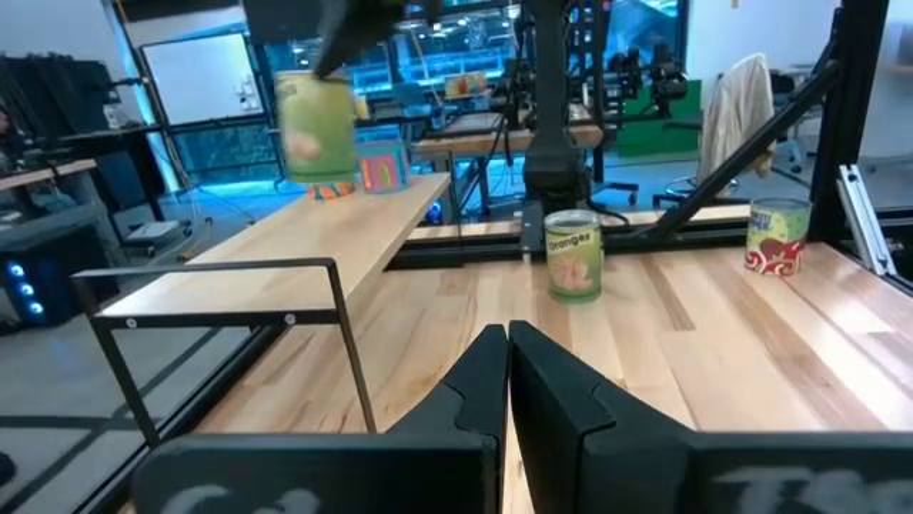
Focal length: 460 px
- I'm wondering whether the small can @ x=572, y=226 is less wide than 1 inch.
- no
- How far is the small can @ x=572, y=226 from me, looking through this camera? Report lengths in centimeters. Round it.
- ~54 centimeters
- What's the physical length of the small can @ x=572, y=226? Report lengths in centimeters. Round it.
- ~11 centimeters
